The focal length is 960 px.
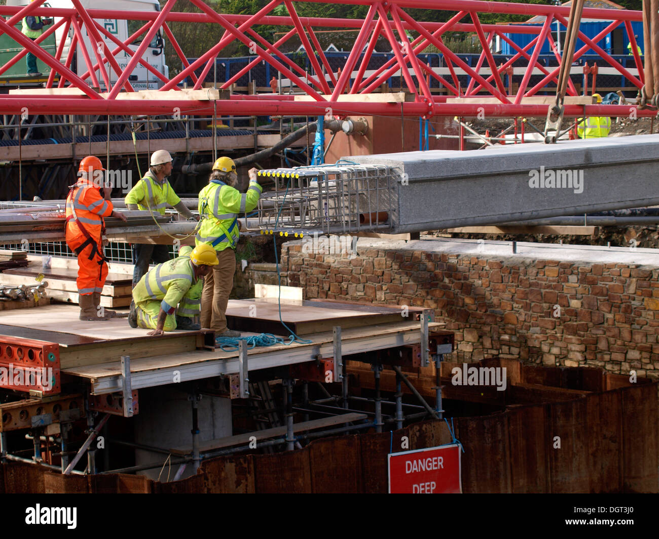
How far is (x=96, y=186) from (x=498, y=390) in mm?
7130

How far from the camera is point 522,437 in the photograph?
1266cm

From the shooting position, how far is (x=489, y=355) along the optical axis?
56.5ft

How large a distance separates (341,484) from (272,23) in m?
9.93

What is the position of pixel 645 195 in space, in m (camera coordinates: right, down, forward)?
(4.14, -0.98, 12.59)

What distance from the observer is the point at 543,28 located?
16750 mm

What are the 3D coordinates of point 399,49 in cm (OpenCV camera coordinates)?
(107, -337, 1471)

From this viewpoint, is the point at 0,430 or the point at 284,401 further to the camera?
the point at 284,401

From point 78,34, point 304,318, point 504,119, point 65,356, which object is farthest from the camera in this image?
point 504,119

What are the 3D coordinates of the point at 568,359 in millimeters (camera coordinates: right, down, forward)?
(3993, 1511, 16062)

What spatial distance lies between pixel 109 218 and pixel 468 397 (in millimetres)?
6489

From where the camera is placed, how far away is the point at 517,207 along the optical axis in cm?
1150

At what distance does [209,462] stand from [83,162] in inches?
159

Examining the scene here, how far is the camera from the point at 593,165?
12023mm

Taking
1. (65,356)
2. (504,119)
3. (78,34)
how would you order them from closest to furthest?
(65,356), (78,34), (504,119)

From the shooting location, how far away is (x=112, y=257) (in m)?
21.7

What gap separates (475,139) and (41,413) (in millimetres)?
16569

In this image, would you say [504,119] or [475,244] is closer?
[475,244]

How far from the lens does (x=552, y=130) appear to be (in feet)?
44.1

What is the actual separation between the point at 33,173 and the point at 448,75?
1873 cm

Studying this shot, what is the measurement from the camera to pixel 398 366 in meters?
13.2

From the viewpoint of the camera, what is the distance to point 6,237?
37.6ft

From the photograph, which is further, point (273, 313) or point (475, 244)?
point (475, 244)
